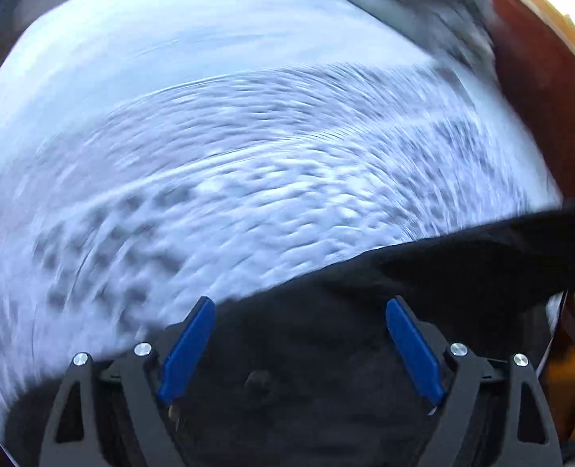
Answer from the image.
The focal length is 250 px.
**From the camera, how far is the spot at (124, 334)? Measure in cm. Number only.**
15.8

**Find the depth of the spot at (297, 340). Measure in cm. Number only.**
19.5

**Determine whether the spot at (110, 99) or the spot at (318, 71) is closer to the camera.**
spot at (110, 99)

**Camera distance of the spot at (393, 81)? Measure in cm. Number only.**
39.5

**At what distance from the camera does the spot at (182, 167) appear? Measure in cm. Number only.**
23.0

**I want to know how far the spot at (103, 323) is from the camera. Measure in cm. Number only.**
15.5

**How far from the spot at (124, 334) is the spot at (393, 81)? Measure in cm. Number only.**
57.7

